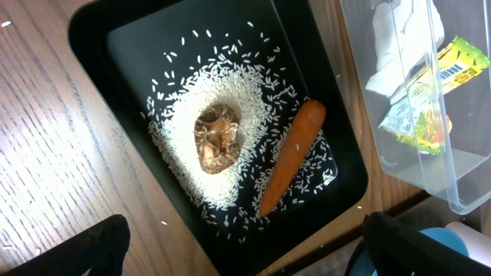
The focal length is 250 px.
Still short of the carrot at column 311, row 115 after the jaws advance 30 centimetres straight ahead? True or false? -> False
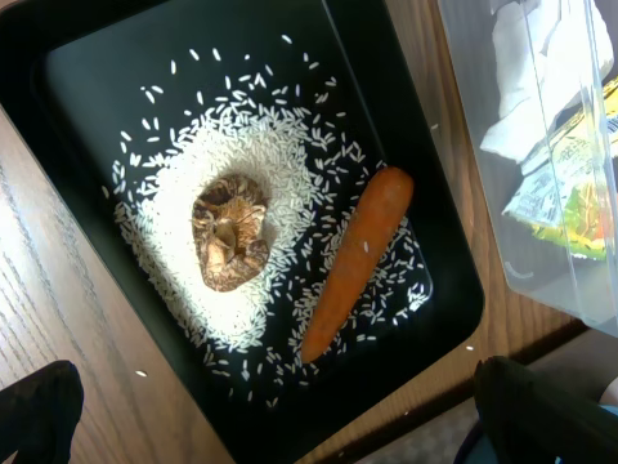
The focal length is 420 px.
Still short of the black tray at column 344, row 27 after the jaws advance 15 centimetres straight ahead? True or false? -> True
